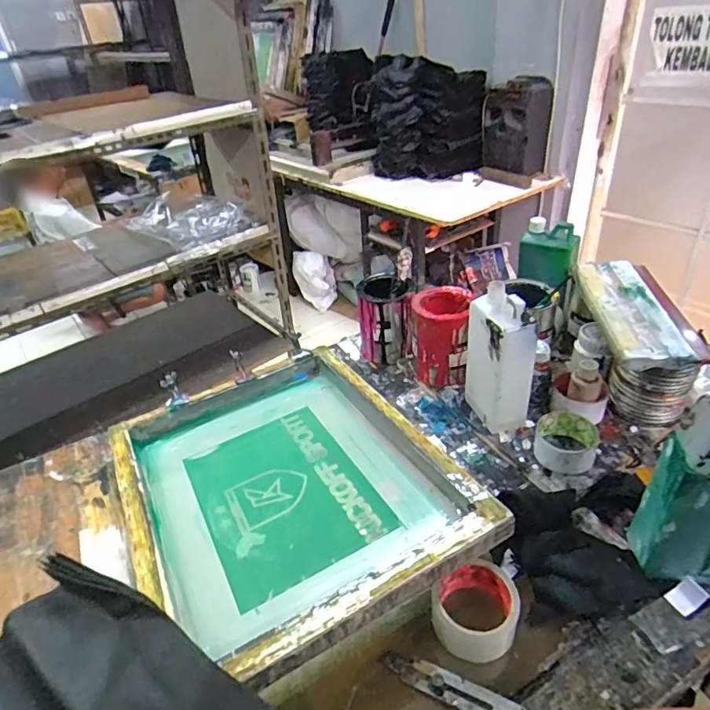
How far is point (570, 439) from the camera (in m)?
0.70
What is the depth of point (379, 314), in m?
0.91
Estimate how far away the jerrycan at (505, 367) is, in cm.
73.8
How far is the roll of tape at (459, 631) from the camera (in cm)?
54.7
